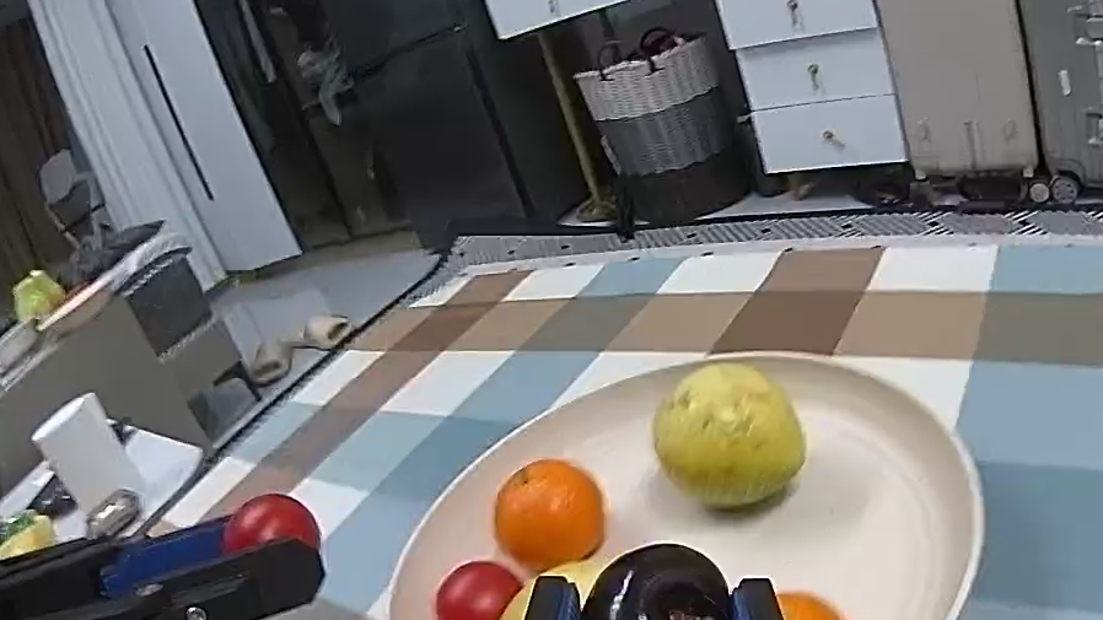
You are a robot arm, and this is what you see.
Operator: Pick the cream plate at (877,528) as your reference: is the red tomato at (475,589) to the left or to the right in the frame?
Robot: left
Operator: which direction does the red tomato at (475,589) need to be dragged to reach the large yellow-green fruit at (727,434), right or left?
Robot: right
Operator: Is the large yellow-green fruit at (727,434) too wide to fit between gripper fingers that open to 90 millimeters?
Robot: nope
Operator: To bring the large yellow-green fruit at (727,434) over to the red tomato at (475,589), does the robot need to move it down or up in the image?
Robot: down
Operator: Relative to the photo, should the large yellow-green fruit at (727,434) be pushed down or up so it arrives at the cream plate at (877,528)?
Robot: down
